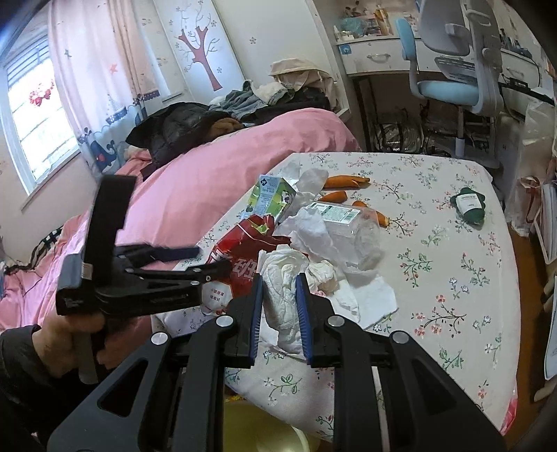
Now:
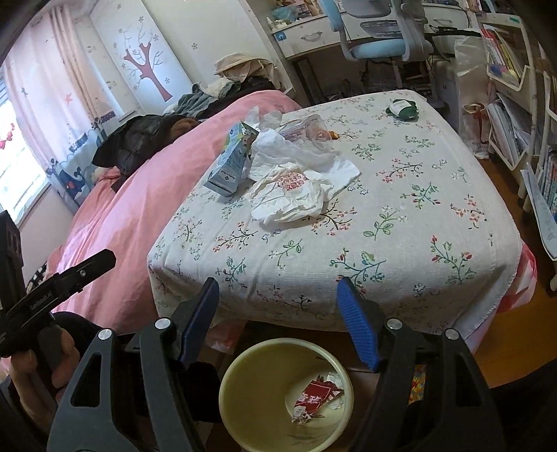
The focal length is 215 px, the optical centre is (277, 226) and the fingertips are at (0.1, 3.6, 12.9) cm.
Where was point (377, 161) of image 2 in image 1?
[420, 292]
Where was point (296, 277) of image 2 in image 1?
[283, 414]
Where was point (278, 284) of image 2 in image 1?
[265, 408]
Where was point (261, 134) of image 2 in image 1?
[303, 213]
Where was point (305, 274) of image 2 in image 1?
[292, 415]
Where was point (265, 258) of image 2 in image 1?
[259, 382]
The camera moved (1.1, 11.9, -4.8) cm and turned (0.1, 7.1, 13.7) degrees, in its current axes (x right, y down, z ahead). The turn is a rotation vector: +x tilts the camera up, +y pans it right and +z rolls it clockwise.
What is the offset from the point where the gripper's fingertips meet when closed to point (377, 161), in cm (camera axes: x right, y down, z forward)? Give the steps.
Same point in image 1: (420, 292)
Lens distortion: too large to triangulate
Estimated depth ≈ 24.8 cm
Right of the camera ≈ 13.0 cm
Down from the camera ≈ -8.4 cm
From the fingertips = (right, down, depth) - fingertips = (13.0, -8.4, 24.8) - (0.1, 3.6, 12.9) = (12.9, -12.0, 11.9) cm
Is that point where the fingertips would close? no
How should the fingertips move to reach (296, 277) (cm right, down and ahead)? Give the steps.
Same point in image 1: (283, 414)
Lens distortion: too large to triangulate
Estimated depth ≈ 18.6 cm
Right of the camera = (x - centre x) × depth / focal length = (296 - 277) × 18.6 / 215 = 1.6 cm
Down from the camera = (y - centre y) × depth / focal length = (277 - 226) × 18.6 / 215 = 4.4 cm
From the fingertips = (right, down, depth) - fingertips = (1.6, 4.4, 18.6) - (0.1, 3.6, 12.9) = (1.5, 0.8, 5.7) cm
Is that point where the fingertips would close? no
